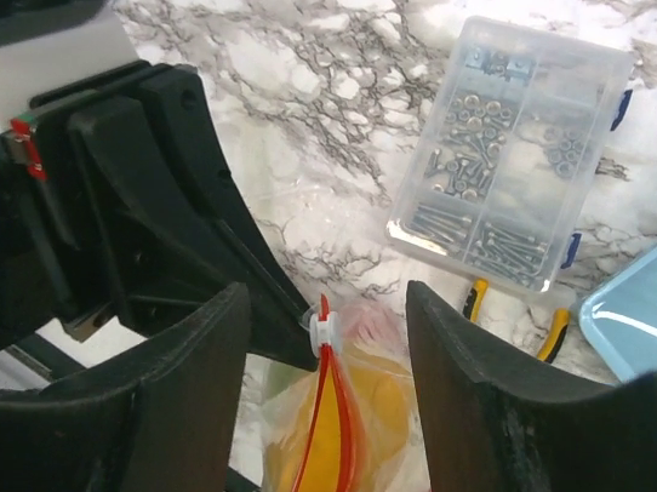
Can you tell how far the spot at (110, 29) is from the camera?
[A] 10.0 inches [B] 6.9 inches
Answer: B
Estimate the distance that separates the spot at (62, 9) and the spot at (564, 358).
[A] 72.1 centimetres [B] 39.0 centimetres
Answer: B
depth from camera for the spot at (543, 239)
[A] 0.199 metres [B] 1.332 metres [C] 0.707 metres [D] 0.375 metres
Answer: D
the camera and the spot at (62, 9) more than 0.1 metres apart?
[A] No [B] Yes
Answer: B
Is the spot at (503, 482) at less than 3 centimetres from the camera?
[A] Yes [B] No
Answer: B
